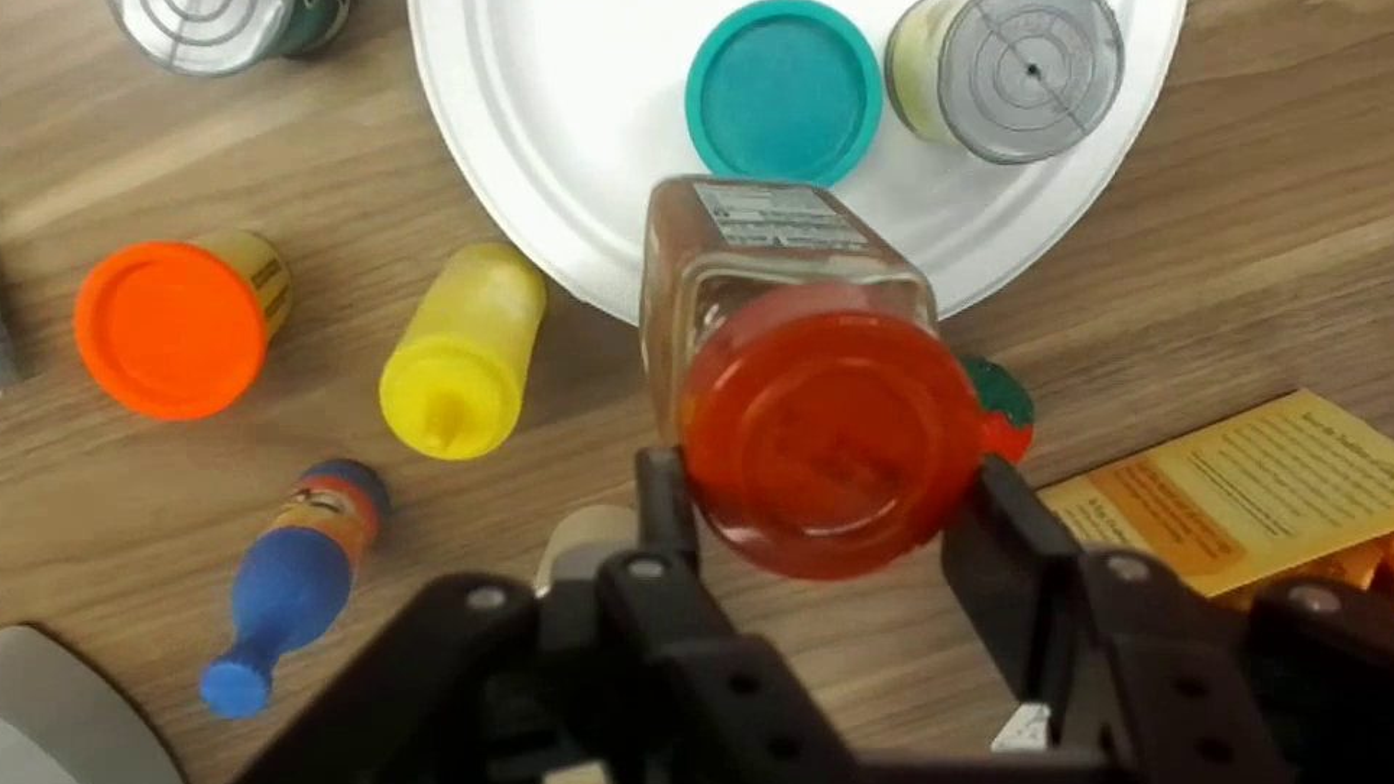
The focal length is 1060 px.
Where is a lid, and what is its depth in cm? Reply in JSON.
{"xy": [783, 93], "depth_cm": 27.3}
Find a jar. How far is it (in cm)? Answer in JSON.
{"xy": [816, 404], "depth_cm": 14.9}
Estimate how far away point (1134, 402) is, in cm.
35.8
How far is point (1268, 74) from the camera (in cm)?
32.2
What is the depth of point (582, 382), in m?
0.356
